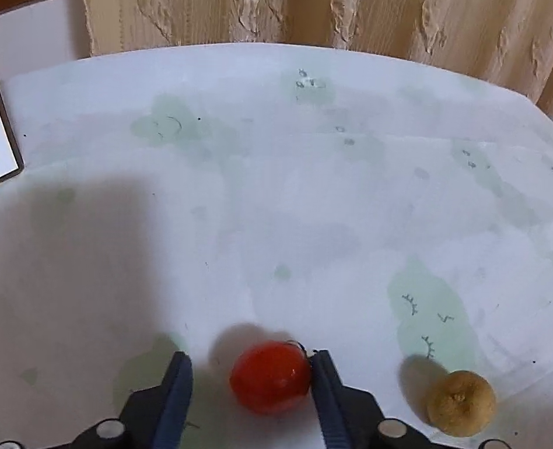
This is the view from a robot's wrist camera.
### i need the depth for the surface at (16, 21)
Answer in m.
0.386 meters

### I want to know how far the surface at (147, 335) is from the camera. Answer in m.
0.130 meters

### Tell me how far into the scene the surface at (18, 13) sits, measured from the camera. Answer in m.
0.378 meters

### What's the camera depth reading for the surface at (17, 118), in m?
0.215 meters

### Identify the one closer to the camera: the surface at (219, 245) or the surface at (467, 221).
the surface at (219, 245)

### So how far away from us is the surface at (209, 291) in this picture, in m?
0.147 meters

